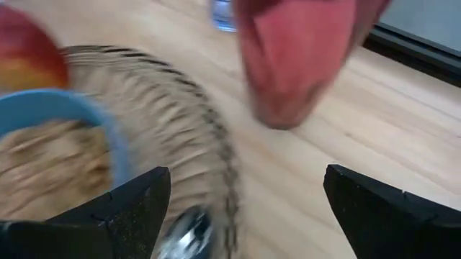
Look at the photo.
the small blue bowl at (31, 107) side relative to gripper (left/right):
left
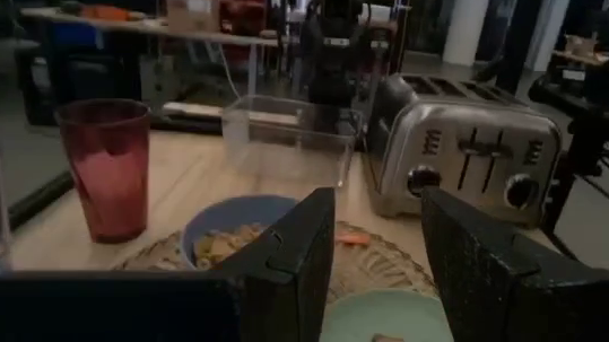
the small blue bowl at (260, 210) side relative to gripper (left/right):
left
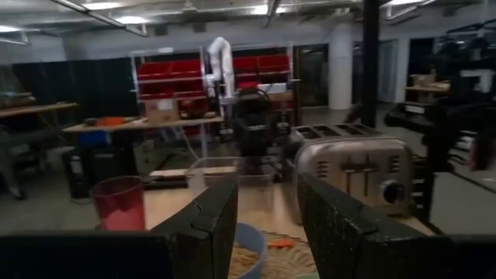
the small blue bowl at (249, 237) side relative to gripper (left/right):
left
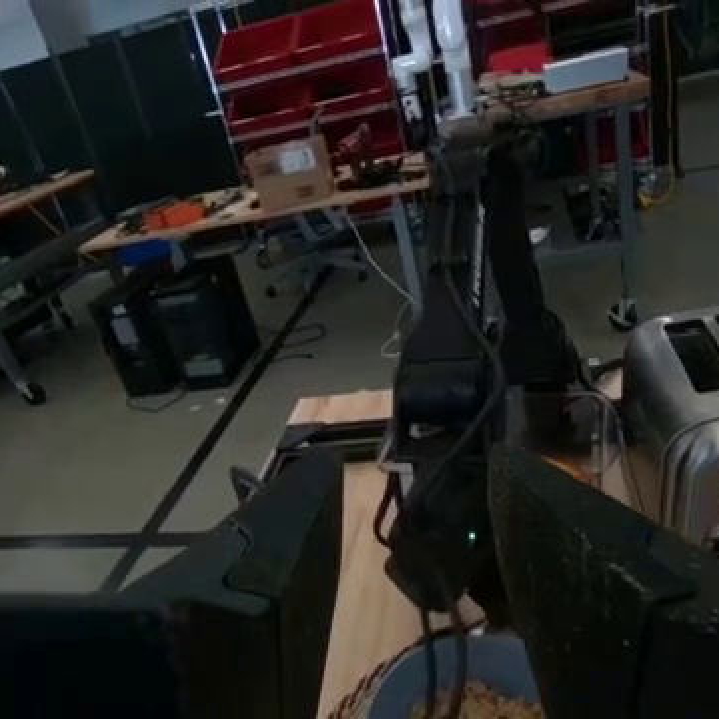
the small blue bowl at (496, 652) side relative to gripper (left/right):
right
